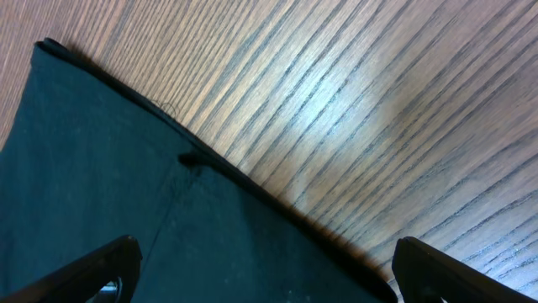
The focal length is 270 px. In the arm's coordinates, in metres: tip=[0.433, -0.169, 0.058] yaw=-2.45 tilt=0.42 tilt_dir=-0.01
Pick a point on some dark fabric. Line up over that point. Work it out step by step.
Dark fabric: pixel (111, 175)
Going straight down, the gripper lands at: (303, 195)
Gap right in the image ≈ -0.145 m
Gap up in the image ≈ -0.002 m
Image right, in the arm's axes = (cos(yaw), sin(yaw)) = (cos(-2.45), sin(-2.45)) = (-0.770, -0.638)
Image up, in the arm's axes = (-sin(yaw), cos(yaw)) = (0.638, -0.770)
Move = gap right · image right + gap up · image up = -0.145 · (-0.770, -0.638) + (-0.002) · (0.638, -0.770) = (0.110, 0.094) m
Goal = tip + move = (0.433, -0.169) + (0.110, 0.094) = (0.543, -0.075) m
Distance to move = √(0.110² + 0.094²) = 0.145 m
Already lined up (within 0.02 m)? 0.145 ≥ 0.02, so no
